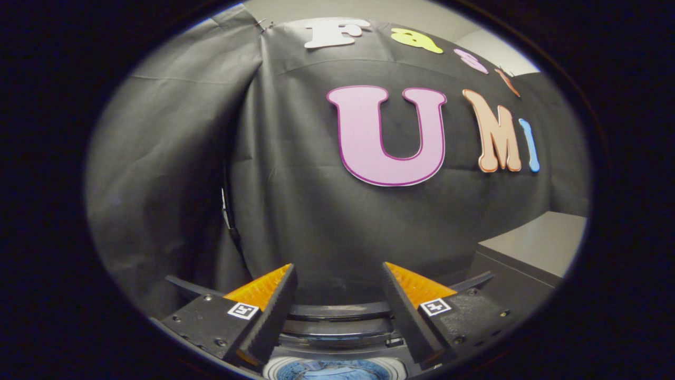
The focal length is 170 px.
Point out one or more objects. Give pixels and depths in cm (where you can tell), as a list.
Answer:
- washing machine (337, 322)
- thin dark cable (227, 211)
- black cloth wall (316, 211): 40.4 cm

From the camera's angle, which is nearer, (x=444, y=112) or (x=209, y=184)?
(x=209, y=184)

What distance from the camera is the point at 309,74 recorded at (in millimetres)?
379

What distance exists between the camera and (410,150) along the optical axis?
380 millimetres

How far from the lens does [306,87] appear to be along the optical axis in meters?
0.39

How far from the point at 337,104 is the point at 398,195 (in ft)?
0.98

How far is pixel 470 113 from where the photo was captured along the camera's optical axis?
1.134 feet

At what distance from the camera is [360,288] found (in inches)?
16.32

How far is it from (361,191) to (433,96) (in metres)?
0.37

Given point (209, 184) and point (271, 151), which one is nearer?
point (209, 184)

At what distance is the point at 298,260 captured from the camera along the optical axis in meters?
0.41

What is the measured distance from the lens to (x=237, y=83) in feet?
0.96

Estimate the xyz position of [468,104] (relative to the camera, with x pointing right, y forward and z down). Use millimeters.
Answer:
(388, 342, -323)

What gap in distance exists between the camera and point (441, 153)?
1.210 feet

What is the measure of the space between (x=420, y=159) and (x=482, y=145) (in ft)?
0.75

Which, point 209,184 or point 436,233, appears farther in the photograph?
point 436,233

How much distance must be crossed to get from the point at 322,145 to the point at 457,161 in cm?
35.2

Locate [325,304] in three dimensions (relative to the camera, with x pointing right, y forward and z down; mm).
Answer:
(-49, 420, 367)
